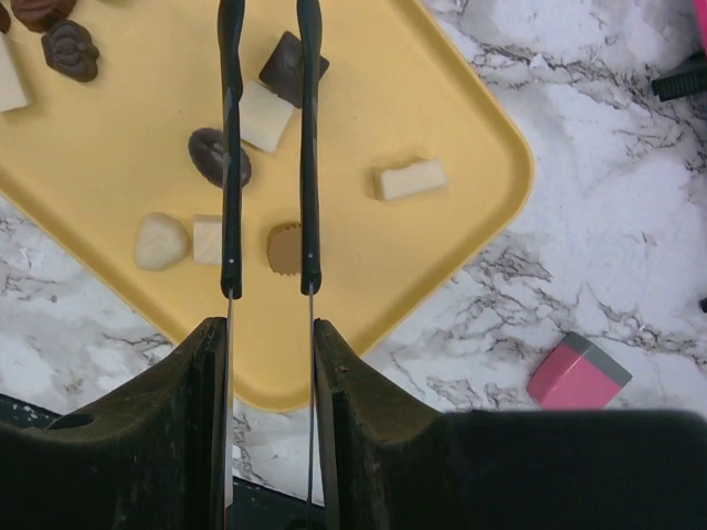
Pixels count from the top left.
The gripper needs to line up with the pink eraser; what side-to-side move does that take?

18.8 centimeters right or so.

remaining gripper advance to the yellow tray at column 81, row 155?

12.9 centimeters more.

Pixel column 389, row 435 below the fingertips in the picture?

Yes.

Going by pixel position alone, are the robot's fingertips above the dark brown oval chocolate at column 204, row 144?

No.

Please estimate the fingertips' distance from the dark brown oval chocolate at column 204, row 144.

About 12.7 centimeters straight-line.

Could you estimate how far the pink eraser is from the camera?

I'd say 29.8 centimeters.

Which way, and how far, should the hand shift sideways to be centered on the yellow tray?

I'd say 10.5 centimeters left.

